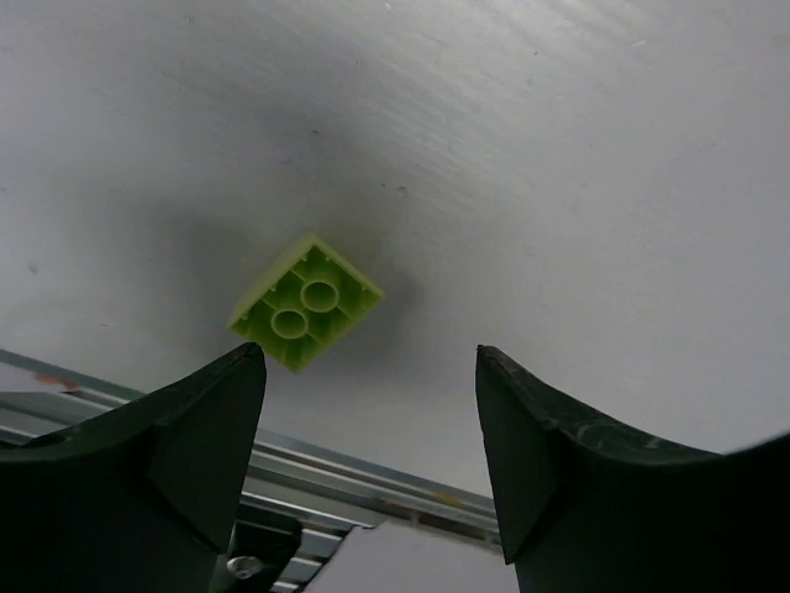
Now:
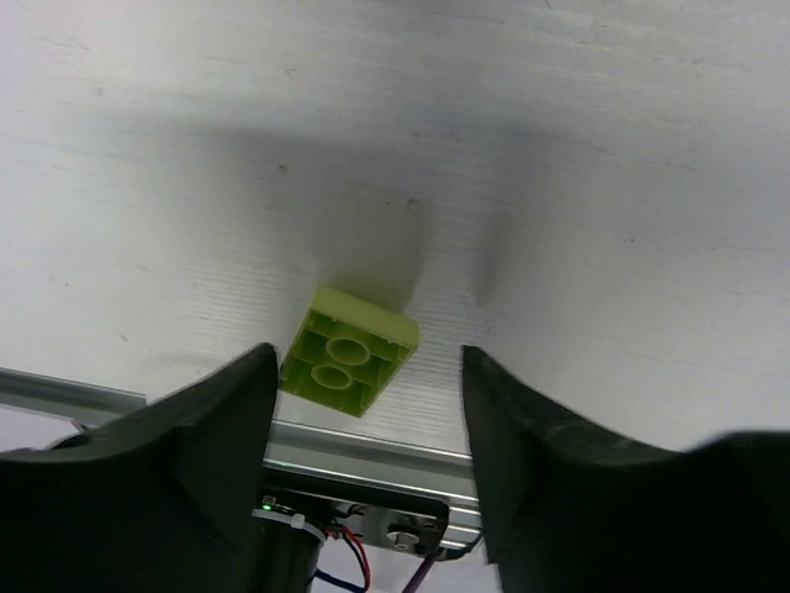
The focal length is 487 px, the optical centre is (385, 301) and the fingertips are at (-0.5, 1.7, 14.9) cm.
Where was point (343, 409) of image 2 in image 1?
[284, 362]
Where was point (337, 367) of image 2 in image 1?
[300, 312]
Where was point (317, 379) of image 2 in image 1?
[274, 326]
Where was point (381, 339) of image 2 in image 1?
[357, 285]
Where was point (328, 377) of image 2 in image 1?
[282, 325]
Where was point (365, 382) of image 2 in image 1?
[312, 334]
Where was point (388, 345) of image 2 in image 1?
[357, 292]
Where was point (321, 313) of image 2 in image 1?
[321, 250]
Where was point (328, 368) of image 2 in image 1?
[290, 313]
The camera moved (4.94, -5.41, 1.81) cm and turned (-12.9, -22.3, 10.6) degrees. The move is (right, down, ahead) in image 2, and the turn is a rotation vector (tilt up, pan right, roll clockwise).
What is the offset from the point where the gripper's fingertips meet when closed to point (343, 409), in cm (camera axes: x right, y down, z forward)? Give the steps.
In image 1: (284, 362)
Lens distortion: small
With the camera's turn undone = (284, 362) rotated by (12.9, 22.3, -10.6) degrees = (478, 251)
Shift in y = 251 - 409 = -158 px
Pixels from centre = 251 - 301 = -50 px
Depth = (focal length * move down - pixels from centre * move ahead) / shift = (487 * (-5.41) - (-50) * 1.81) / (-158) = (-2634.67 - (-90.5)) / (-158) = -2544.17 / (-158) = 16.1 cm
Right of the camera = (x - centre x) * depth / focal length = (343 - 385) * 16.1 / 487 = -1.4 cm
Down from the camera = (y - centre y) * depth / focal length = (409 - 301) * 16.1 / 487 = 3.6 cm
From the fingertips = (right, down, depth) - fingertips = (-1.4, 3.6, 16.1) - (-0.5, 1.7, 14.9) = (-0.9, 1.9, 1.2) cm
Between the fingers? no
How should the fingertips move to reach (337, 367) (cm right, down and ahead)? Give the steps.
In image 1: (300, 312)
Lens distortion: small
With the camera's turn undone = (300, 312) rotated by (12.9, 22.3, -10.6) degrees = (485, 198)
Shift in y = 198 - 367 = -169 px
Pixels from centre = 198 - 301 = -103 px
Depth = (focal length * move down - pixels from centre * move ahead) / shift = (487 * (-5.41) - (-103) * 1.81) / (-169) = (-2634.67 - (-186.43)) / (-169) = -2448.24 / (-169) = 14.5 cm
Right of the camera = (x - centre x) * depth / focal length = (337 - 385) * 14.5 / 487 = -1.4 cm
Down from the camera = (y - centre y) * depth / focal length = (367 - 301) * 14.5 / 487 = 2.0 cm
From the fingertips = (right, down, depth) - fingertips = (-1.4, 2.0, 14.5) - (-0.5, 1.7, 14.9) = (-0.9, 0.3, -0.4) cm
Between the fingers? yes
